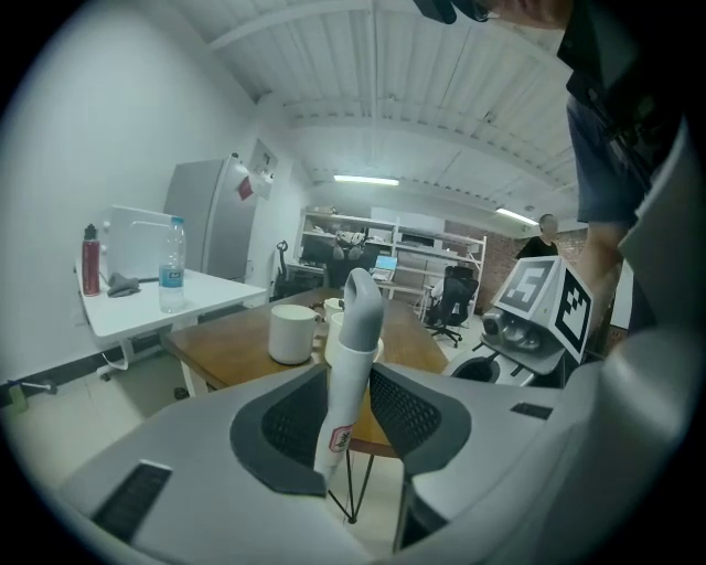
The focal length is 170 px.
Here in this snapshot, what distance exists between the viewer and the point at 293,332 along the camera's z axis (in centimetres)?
26.7

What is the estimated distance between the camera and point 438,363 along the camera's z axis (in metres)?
0.323

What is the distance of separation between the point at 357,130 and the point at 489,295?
5.432 meters

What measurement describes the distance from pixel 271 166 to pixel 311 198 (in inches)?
84.07

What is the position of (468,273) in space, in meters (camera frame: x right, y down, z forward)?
(1.889, -0.049, 2.241)

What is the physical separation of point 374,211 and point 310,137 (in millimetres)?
2421

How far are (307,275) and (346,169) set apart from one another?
2.507 m

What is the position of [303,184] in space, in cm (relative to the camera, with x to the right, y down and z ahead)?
(-92.1, -199.0, 329.0)

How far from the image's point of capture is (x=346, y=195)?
13.406 ft

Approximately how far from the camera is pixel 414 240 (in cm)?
422.0

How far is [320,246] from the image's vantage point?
3.450m

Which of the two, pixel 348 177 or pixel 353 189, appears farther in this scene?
pixel 353 189

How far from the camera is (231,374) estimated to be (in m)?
0.207

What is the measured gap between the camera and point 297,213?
3255mm

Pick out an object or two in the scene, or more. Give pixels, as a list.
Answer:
- broom handle (356, 330)

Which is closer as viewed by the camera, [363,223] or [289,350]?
[289,350]

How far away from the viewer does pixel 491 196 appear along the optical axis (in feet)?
9.751

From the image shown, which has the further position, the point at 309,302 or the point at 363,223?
the point at 363,223
